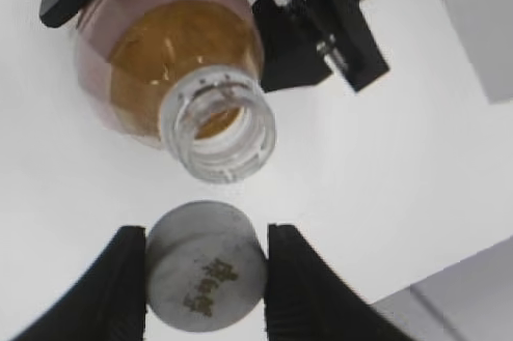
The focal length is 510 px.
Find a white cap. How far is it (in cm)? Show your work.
Location: (205, 280)
Edge pixels: (206, 201), (206, 332)
Size in pixels = 332 - 201 = 131 px
True size ≈ 3.2 cm
Depth = focal length · true size / size in pixels = 510 · 3.2 / 131 = 12.5 cm
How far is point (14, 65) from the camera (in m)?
0.311
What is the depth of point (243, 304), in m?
0.122
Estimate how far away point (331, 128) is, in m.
0.427
